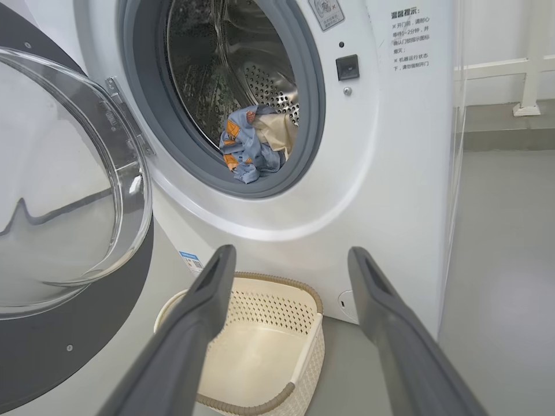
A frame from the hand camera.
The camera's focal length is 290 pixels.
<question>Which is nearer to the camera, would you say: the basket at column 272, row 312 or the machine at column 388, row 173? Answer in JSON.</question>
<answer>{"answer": "machine"}</answer>
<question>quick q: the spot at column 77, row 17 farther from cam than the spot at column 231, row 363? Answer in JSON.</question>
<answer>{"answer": false}</answer>
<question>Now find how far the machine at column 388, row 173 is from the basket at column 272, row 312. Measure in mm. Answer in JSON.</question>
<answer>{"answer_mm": 371}</answer>
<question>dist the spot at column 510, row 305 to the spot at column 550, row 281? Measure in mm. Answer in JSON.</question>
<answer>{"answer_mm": 93}</answer>
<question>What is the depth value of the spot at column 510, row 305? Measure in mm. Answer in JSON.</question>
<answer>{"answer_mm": 459}</answer>
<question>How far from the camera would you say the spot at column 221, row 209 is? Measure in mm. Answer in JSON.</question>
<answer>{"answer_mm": 510}</answer>
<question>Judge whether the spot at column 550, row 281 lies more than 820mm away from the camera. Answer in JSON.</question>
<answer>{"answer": false}</answer>
